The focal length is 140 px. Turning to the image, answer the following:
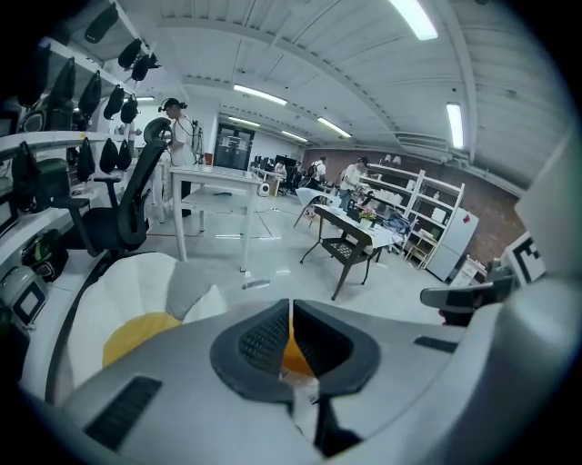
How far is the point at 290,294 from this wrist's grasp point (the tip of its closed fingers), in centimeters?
80.1

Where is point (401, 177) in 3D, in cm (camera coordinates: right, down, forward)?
(304.6, -151.6, 299.4)

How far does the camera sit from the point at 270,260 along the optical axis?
1433mm

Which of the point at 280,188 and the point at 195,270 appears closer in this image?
the point at 195,270

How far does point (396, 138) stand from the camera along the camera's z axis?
103.64 inches

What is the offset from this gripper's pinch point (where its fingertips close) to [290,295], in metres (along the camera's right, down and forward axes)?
(-0.003, 0.348, 0.724)

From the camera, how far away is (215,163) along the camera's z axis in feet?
17.09

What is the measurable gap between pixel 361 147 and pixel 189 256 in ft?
19.30

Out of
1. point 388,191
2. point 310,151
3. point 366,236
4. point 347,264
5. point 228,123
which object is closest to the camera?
point 366,236

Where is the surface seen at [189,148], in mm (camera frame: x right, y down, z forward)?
(-1307, -1108, 1394)

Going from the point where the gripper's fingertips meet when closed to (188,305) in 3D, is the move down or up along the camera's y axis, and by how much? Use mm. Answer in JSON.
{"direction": "down", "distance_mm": 297}

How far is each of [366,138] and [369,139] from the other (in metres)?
0.10

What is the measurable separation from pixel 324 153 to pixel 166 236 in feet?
21.52

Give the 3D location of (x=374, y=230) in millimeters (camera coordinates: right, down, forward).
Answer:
(696, -23, 1031)

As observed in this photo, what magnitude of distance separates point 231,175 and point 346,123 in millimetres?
4448

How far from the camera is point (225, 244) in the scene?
1.46 m

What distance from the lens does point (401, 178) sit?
118.16 inches

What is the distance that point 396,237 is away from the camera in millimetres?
1051

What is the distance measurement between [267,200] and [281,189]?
65.56 inches

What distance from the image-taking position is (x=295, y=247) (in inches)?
71.21

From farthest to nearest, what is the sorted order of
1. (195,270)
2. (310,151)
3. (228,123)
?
(310,151), (228,123), (195,270)

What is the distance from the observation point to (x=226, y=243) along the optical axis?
1.48 m

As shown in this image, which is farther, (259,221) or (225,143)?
(225,143)

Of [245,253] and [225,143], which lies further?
[225,143]

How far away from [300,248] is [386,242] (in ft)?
3.58

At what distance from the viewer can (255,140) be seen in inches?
205.31

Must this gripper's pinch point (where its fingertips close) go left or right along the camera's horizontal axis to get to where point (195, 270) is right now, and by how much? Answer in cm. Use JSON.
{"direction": "left", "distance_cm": 53.7}
